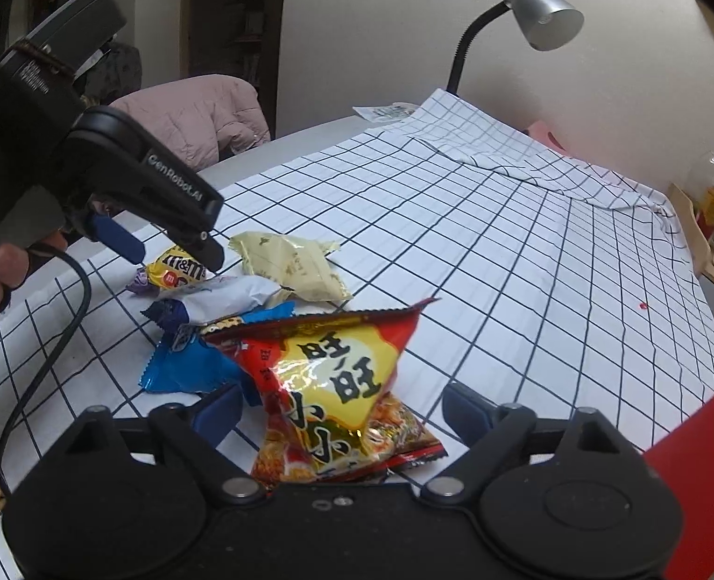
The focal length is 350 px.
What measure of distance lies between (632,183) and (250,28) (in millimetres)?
3167

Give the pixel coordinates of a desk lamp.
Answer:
(538,15)

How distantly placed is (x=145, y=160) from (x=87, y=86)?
189.2 cm

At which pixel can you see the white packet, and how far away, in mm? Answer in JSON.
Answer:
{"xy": [226, 300], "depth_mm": 183}

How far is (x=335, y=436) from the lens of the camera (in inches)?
4.96

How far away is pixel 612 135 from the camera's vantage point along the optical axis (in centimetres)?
65.7

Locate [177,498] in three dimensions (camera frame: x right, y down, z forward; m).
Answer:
(-0.031, 0.036, 0.046)

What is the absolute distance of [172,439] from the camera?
0.067 m

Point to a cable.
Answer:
[47,361]

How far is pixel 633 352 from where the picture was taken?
262mm

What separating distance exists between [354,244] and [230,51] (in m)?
3.428

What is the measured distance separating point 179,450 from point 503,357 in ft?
0.762

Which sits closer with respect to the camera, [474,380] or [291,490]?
[291,490]

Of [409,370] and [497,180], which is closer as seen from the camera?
[409,370]

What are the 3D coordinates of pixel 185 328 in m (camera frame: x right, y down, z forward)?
(-0.095, 0.021, 0.175)

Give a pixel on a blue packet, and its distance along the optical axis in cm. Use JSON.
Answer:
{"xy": [188, 361], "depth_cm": 17.4}

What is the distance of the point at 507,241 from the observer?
365mm

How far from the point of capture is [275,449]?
0.146 metres

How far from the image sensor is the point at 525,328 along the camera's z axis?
0.873 feet

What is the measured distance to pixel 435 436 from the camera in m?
0.189

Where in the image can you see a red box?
[688,478]

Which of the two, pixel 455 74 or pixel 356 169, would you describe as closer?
pixel 356 169
